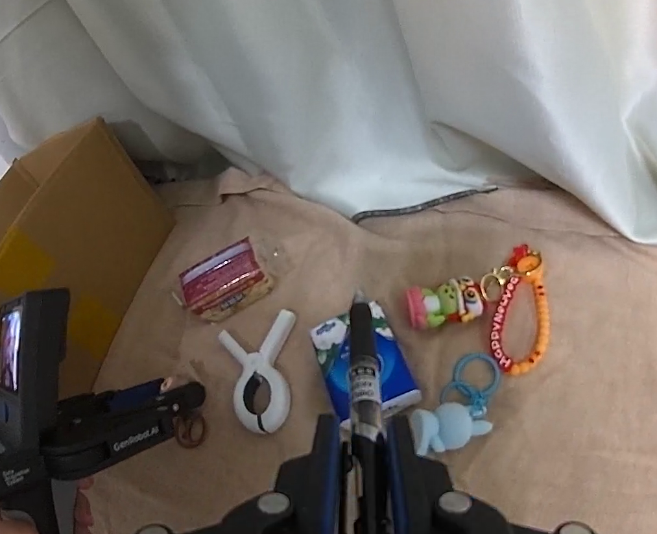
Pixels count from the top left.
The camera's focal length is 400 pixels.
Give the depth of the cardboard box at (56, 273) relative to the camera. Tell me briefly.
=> It's about 29.1 cm away.
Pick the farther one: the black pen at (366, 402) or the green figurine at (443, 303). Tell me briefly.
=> The green figurine is the more distant one.
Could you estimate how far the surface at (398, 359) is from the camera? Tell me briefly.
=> It's 23.0 cm away.
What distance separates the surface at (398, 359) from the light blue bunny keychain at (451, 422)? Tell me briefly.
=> It comes to 5.0 cm.
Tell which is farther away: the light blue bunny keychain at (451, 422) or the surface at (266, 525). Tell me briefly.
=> I'd go with the light blue bunny keychain at (451, 422).
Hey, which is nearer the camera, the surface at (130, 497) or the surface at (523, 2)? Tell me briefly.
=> The surface at (523, 2) is in front.
